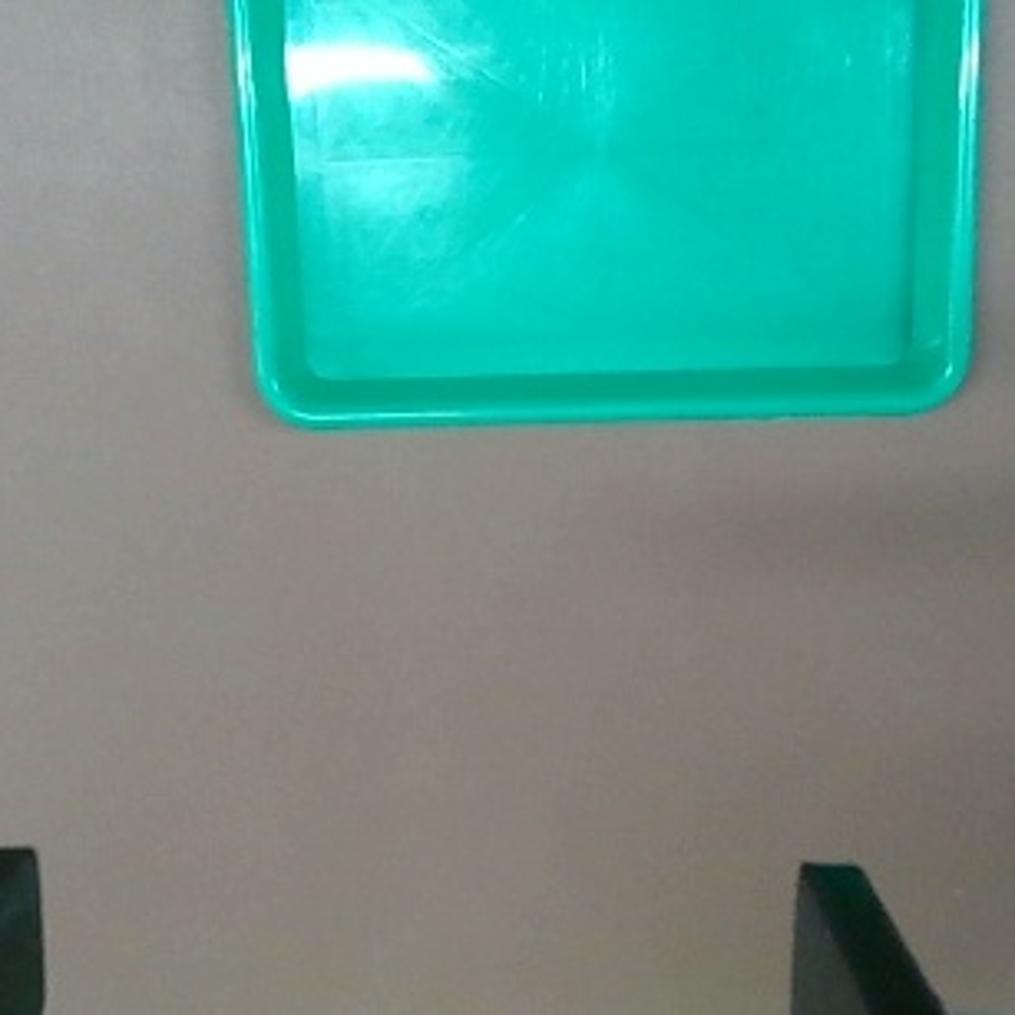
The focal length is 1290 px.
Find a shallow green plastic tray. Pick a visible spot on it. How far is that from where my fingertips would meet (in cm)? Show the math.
Where the fingertips would meet: pixel (419, 938), depth ≈ 16.4 cm
Shallow green plastic tray: pixel (609, 127), depth ≈ 60.2 cm
Forward = object depth - fingertip depth = 60.2 - 16.4 = 43.8 cm
Right of the fingertips ≈ 6.2 cm
Down from the fingertips ≈ -21.6 cm
Total distance = √(forward² + right² + down²) = √(43.8² + 6.2² + (-21.6)²) = 49.2 cm
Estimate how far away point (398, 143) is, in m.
0.609
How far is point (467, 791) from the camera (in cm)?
68.2
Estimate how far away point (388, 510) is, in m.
0.650
